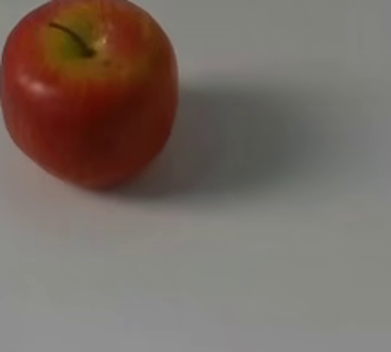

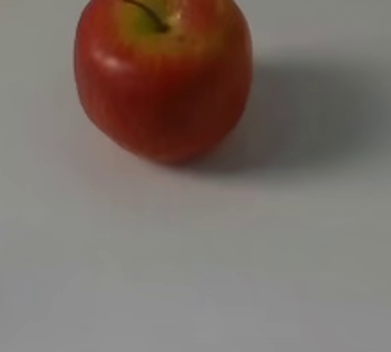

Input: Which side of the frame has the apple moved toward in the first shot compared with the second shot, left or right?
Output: Left
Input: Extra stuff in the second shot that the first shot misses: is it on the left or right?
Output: Left
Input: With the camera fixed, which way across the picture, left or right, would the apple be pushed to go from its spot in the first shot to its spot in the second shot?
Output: Right
